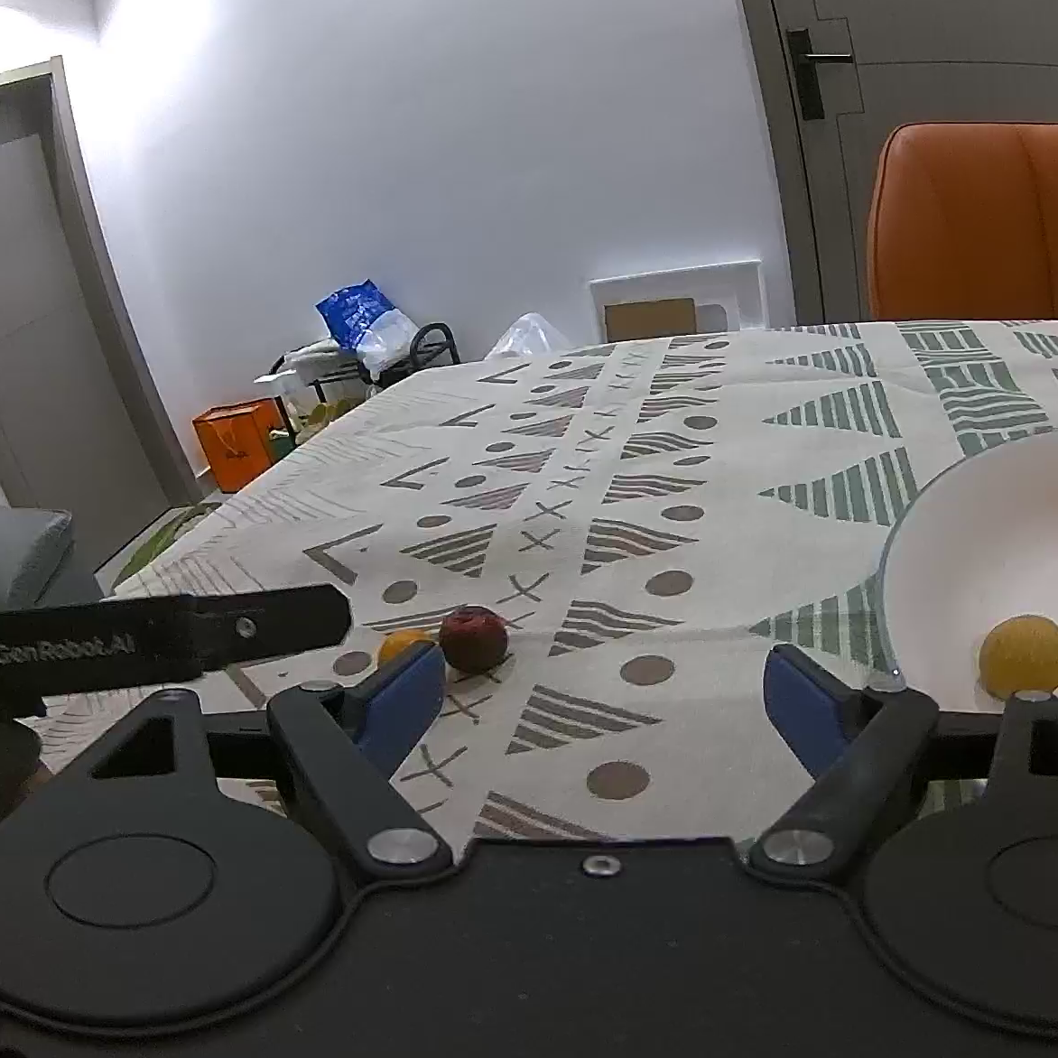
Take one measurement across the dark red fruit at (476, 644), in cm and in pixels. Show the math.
Physical size ~ 2.6 cm
Edges: (458, 608), (489, 670)
Size in the image = sqrt((489 - 458)**2 + (670 - 608)**2) = 69 px
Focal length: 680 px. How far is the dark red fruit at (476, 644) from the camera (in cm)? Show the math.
Distance from the camera = focal length * physical size / size in the image = 680 * 2.6 / 69 = 25.6 cm
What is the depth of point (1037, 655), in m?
0.158
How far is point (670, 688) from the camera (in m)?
0.216
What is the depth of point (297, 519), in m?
0.389
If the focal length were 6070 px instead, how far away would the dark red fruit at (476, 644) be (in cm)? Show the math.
Distance from the camera = focal length * physical size / size in the image = 6070 * 2.6 / 69 = 228.7 cm
